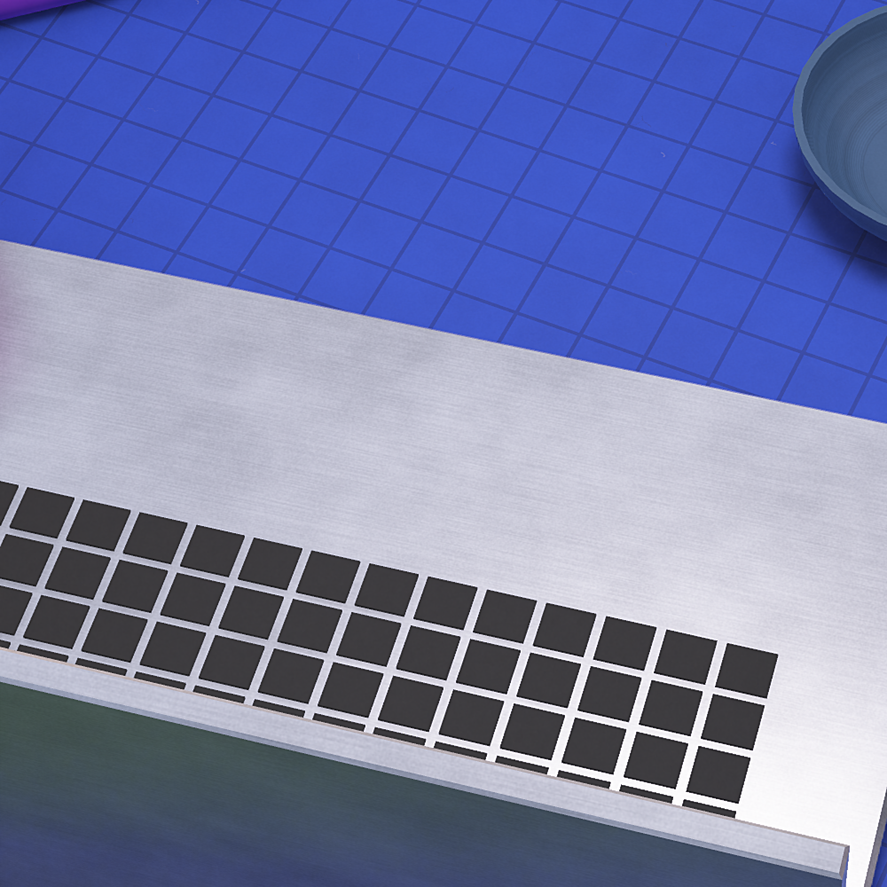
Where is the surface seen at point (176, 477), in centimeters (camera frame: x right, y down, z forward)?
(-8.5, 1.1, 100.0)

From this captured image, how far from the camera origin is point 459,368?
1024 mm

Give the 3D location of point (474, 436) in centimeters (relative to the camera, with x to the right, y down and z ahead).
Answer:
(1.0, -0.2, 100.7)

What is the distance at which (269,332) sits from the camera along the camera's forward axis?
1.035 m

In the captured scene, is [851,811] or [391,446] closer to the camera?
[851,811]

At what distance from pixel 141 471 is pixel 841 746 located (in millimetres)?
240

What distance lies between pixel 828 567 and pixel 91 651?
0.229 meters

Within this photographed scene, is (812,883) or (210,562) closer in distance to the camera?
(812,883)

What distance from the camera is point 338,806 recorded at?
28.68 inches

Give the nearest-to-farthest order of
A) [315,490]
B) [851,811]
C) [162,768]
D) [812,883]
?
[812,883] → [162,768] → [851,811] → [315,490]

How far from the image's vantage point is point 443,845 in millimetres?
734

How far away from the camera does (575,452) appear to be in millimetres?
1002

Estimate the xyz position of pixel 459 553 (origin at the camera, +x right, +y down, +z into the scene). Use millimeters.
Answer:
(5, 35, 979)

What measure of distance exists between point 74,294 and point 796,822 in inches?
12.08

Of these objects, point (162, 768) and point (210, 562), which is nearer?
point (162, 768)

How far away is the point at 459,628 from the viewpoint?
0.962 metres

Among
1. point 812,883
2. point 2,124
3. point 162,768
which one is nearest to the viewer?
point 812,883

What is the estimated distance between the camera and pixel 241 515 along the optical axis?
0.990 meters

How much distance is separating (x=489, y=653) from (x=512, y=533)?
0.046 m

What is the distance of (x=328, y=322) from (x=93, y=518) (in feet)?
0.353

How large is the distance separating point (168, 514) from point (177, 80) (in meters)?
0.202

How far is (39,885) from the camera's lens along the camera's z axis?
0.883m

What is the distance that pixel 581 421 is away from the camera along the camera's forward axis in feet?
3.312
